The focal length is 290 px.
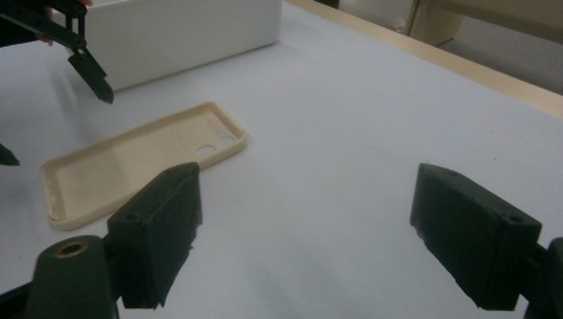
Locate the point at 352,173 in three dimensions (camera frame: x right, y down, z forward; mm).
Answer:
(63, 12, 254)

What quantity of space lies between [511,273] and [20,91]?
47.5 cm

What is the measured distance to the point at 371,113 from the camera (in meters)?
0.313

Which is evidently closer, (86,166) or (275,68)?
(86,166)

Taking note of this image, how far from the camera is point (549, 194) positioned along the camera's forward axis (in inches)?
9.26

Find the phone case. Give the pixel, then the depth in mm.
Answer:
(140, 160), 266 mm

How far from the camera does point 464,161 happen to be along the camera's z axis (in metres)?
0.263

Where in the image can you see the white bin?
(186, 32)

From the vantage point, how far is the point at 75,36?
21.1 centimetres

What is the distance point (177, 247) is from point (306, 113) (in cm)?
25.2

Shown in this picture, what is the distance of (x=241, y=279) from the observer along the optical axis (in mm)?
190

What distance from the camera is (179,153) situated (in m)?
0.271

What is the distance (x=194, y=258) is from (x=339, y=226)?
0.107 m

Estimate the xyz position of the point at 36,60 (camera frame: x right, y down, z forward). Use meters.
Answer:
(-0.339, -0.137, 0.397)

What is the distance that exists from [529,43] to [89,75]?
2647mm

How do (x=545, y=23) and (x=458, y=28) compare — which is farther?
(x=458, y=28)

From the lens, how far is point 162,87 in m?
0.349

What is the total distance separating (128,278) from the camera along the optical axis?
6.6cm

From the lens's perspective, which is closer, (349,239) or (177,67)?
(349,239)
